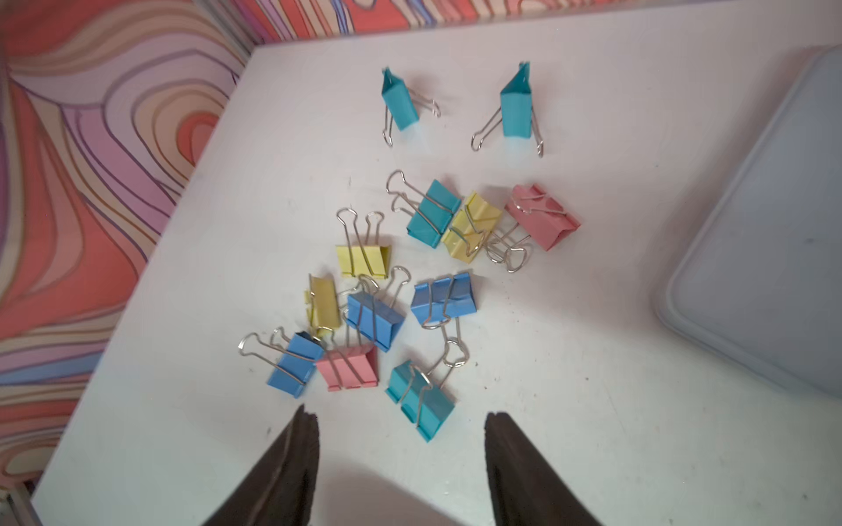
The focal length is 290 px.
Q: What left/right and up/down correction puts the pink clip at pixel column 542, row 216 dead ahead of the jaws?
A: Right by 107 mm / up by 14 mm.
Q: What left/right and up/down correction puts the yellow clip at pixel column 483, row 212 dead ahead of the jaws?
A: Right by 63 mm / up by 12 mm.
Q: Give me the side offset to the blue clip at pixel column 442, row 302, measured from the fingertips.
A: Right by 28 mm.
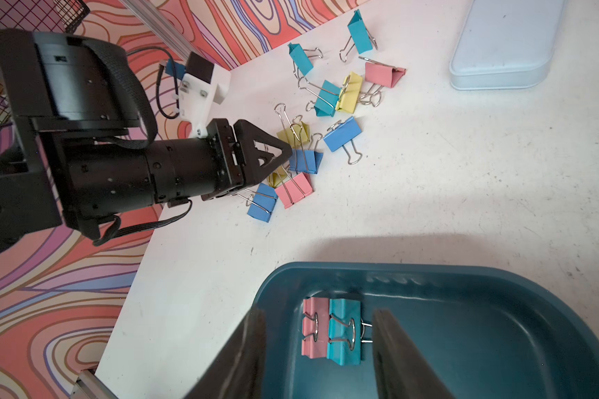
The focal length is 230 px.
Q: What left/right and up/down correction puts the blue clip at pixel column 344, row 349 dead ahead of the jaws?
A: Right by 19 mm / down by 130 mm.
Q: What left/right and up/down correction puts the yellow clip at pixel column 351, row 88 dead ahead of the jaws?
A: Right by 40 mm / up by 59 mm.
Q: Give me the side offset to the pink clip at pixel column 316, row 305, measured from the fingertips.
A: Left by 7 mm.
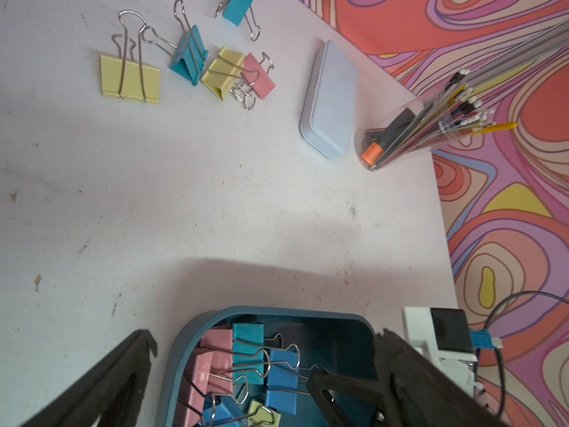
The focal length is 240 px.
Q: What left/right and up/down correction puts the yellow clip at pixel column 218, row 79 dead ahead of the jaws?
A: Left by 50 mm / up by 90 mm.
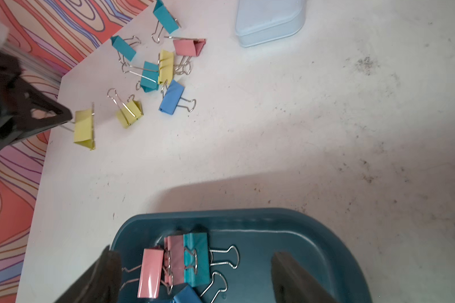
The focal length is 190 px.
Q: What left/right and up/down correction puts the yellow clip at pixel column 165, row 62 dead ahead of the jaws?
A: Left by 64 mm / up by 70 mm.
